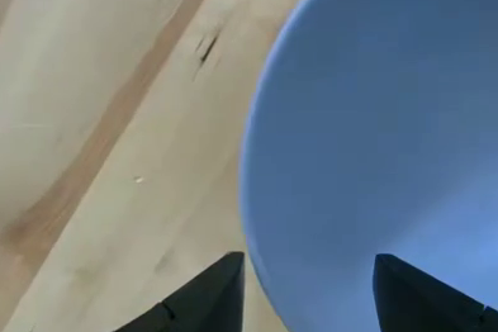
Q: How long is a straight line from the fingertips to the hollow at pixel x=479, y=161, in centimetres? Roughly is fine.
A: 8
